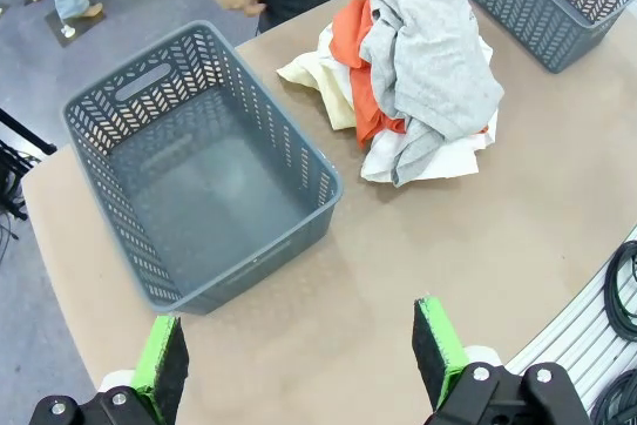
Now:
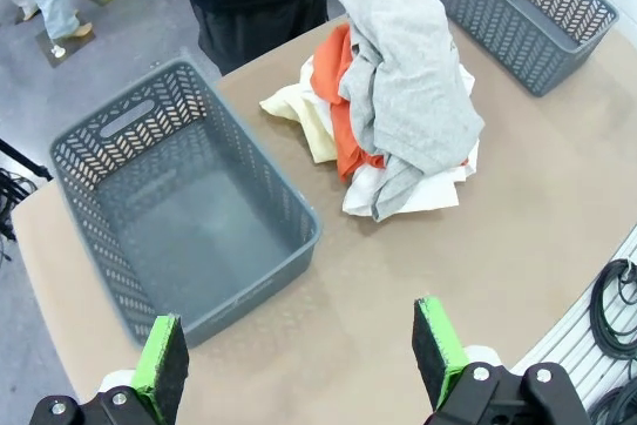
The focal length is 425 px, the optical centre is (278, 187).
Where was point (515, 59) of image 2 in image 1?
[532, 35]
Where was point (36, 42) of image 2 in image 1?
[46, 23]
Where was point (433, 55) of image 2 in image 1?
[453, 22]
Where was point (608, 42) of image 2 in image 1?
[622, 25]
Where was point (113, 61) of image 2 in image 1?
[123, 41]
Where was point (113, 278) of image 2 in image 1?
[127, 239]
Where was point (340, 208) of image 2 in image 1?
[359, 174]
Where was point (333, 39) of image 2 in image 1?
[353, 6]
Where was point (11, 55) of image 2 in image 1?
[20, 35]
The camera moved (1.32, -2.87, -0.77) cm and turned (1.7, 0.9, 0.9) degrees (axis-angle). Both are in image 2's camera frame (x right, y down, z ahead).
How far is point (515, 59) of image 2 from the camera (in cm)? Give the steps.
Same point in image 1: (532, 35)
Lens distortion: too large to triangulate
Estimated depth ≈ 59.3 cm
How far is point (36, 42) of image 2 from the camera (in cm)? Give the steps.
Same point in image 1: (46, 23)
Lens distortion: too large to triangulate
Estimated depth ≈ 205.6 cm
